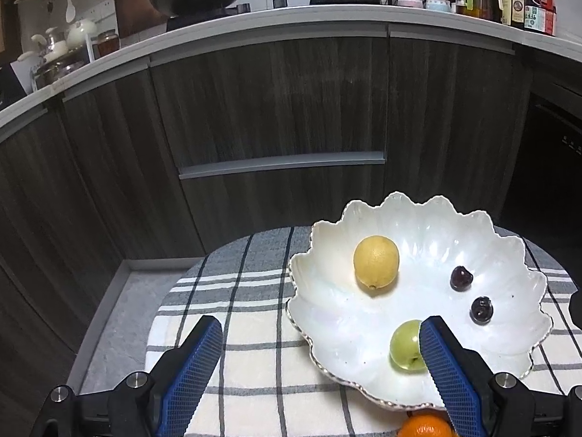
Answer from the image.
From what you can see, is the lemon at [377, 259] too wide to fit between fingers opened to 9 centimeters? (yes/no)
no

Assuming the white scalloped bowl at [347, 325] stays put, should the lemon be carried down or up in the picture to reach it?
down

Using the green fruit at [404, 343] as the anchor, which vertical direction in the image is the lemon? Answer up or down.
up

For horizontal centring in the photo, must the green fruit at [404, 343] travel left or right?
left

